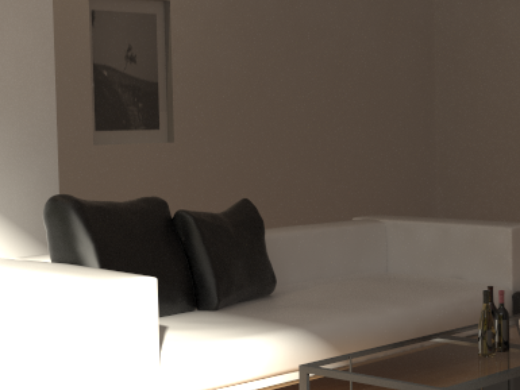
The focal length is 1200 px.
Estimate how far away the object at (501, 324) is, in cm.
473.9
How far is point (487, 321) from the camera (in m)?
4.62
